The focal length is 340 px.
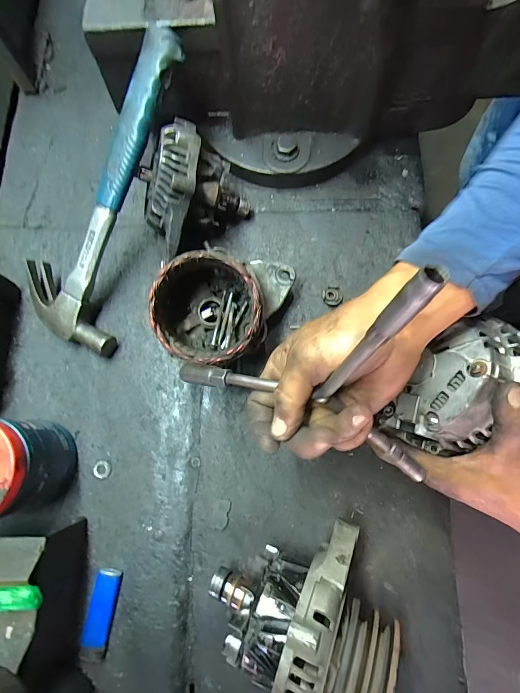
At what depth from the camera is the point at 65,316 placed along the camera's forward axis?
0.395 meters

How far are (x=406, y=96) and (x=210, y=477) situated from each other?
1.669 ft

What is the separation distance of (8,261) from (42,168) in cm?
15.3

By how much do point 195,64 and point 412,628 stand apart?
654 mm

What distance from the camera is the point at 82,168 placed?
497mm

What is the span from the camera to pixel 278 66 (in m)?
0.357

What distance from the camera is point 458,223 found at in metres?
0.220

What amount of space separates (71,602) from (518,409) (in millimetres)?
436

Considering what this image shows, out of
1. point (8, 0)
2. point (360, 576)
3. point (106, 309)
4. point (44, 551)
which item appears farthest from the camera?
point (8, 0)

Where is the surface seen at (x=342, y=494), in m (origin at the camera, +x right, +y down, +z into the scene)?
(0.093, 0.167, 0.374)

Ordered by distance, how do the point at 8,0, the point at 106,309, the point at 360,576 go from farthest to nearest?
1. the point at 8,0
2. the point at 106,309
3. the point at 360,576

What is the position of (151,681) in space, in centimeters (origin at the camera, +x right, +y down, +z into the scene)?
(-10.9, 33.7, 33.3)

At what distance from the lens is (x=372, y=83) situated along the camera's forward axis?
380 millimetres

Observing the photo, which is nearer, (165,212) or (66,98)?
(165,212)

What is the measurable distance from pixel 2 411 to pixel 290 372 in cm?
37.5

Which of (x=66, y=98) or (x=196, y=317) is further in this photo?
(x=66, y=98)

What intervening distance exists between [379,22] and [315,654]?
1.697ft

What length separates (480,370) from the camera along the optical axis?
24.5 cm

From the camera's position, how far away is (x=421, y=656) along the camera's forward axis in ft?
1.117

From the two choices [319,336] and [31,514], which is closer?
[319,336]

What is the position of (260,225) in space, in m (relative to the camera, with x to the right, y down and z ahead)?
(0.000, -0.161, 0.452)

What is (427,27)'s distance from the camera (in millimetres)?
337

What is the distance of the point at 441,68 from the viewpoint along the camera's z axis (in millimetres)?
384
